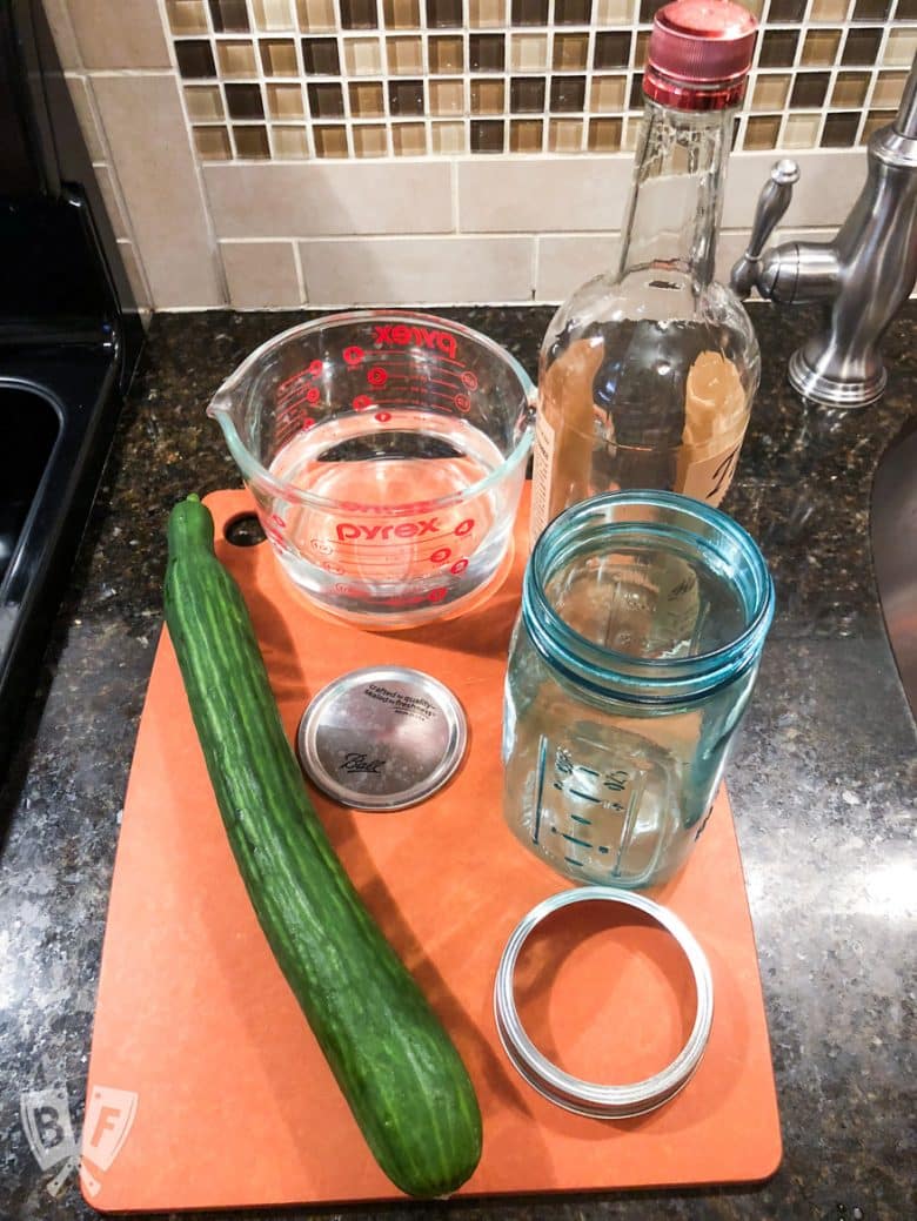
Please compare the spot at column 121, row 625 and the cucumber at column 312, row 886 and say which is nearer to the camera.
The cucumber at column 312, row 886.
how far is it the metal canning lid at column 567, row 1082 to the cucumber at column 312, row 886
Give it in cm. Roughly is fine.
12 centimeters.
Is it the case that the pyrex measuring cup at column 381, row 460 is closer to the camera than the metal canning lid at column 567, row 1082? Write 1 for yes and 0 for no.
0
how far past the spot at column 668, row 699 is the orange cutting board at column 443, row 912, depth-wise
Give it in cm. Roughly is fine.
9 centimeters.
